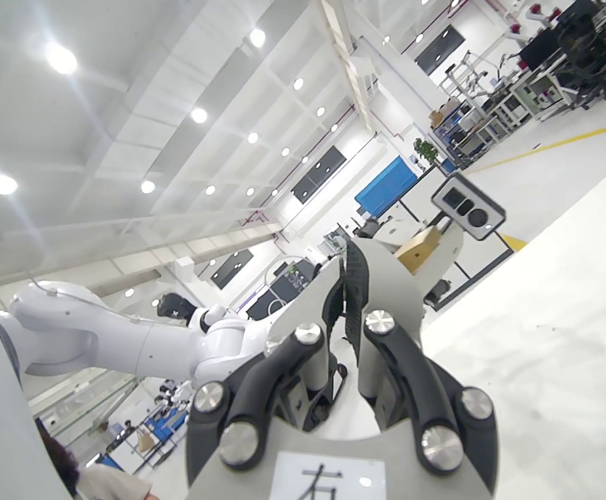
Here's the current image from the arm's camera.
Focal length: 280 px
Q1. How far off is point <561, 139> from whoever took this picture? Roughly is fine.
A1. 2.8 meters

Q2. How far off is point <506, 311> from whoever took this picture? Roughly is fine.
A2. 0.4 meters

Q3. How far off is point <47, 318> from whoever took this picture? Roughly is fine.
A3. 0.4 meters

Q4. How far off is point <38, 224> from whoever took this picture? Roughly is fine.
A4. 3.7 meters

